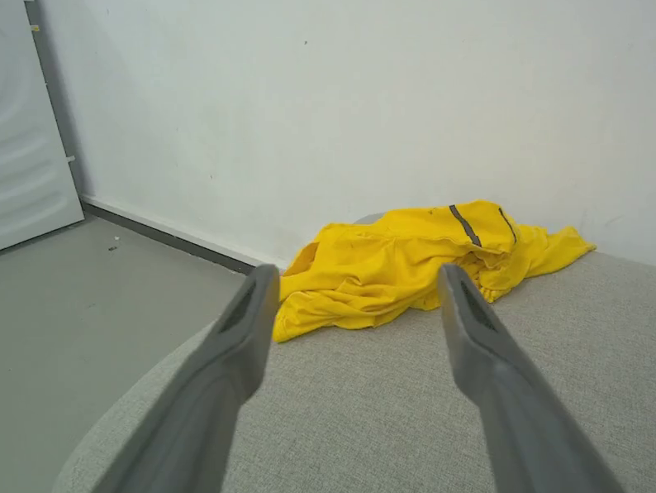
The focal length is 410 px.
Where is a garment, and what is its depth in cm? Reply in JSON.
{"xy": [362, 273], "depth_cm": 33.8}
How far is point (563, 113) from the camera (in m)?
0.579
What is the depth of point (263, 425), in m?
0.273
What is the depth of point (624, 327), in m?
0.340
